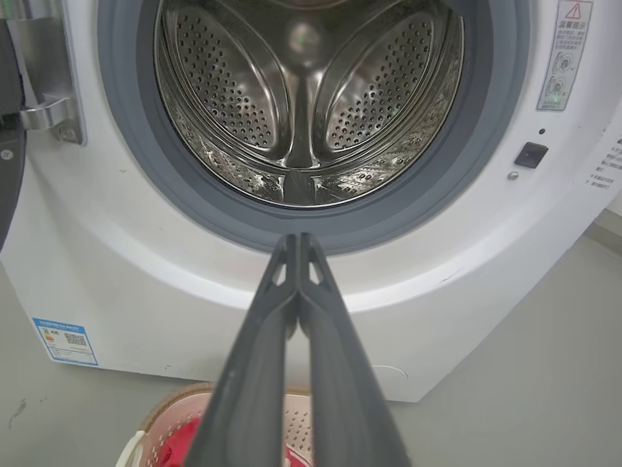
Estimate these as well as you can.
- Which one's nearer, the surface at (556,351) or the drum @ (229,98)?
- The nearer to the camera, of the surface at (556,351) and the drum @ (229,98), is the drum @ (229,98).
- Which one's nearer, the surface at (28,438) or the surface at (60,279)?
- The nearer to the camera, of the surface at (28,438) and the surface at (60,279), is the surface at (60,279).
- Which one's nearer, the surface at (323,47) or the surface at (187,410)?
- The nearer to the camera, of the surface at (323,47) and the surface at (187,410), is the surface at (187,410).
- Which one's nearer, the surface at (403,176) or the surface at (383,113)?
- The nearer to the camera, of the surface at (403,176) and the surface at (383,113), is the surface at (403,176).
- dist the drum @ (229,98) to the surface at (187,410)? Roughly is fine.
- From the drum @ (229,98) to the surface at (187,410) it is 55 cm.
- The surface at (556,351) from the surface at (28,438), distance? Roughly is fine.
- The surface at (28,438) lies at a distance from the surface at (556,351) of about 103 cm.
